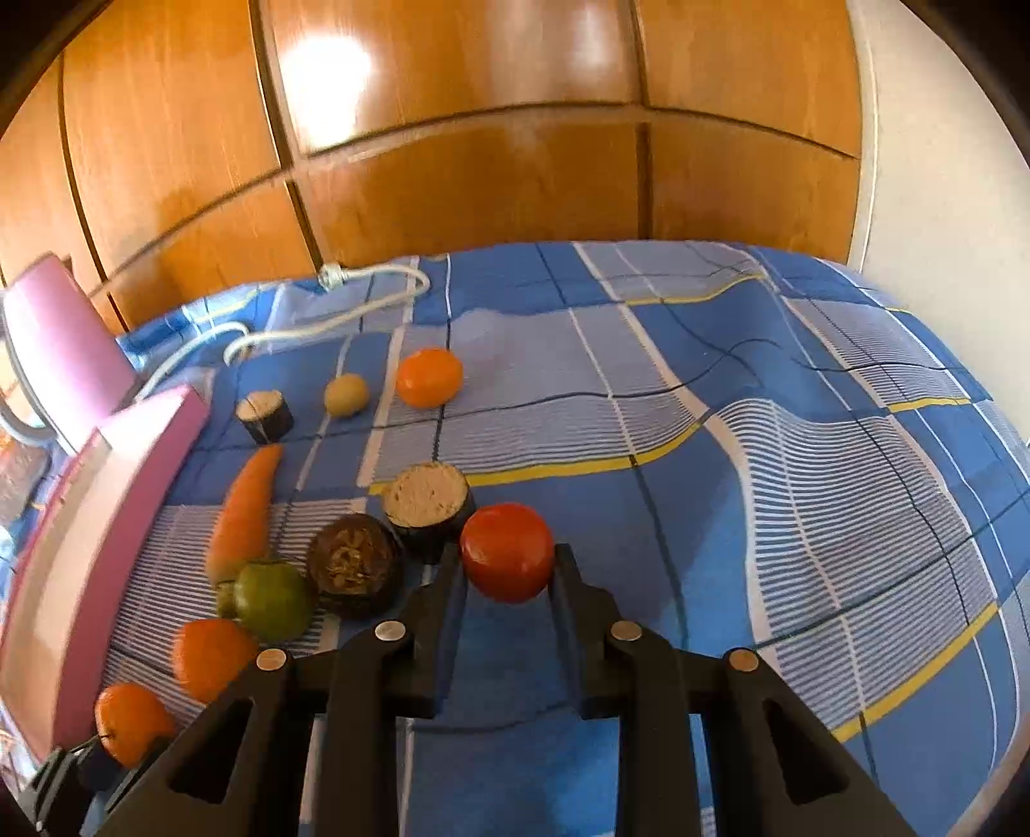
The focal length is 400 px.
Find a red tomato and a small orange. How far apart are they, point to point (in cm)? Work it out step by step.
Red tomato: pixel (506, 541), depth ≈ 10.9 cm
Small orange: pixel (430, 373), depth ≈ 21.1 cm
Gap across the image ≈ 7.9 cm
Depth gap = 21.1 - 10.9 = 10.2 cm
Straight-line distance = sqrt(gap across the image^2 + depth gap^2) = sqrt(7.9^2 + 10.2^2) = 12.9 cm
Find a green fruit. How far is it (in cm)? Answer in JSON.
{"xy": [273, 594], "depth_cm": 11.9}
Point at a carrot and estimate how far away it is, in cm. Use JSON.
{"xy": [241, 527], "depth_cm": 14.9}
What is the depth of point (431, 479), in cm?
15.3
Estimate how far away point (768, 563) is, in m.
0.125
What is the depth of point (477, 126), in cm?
31.0
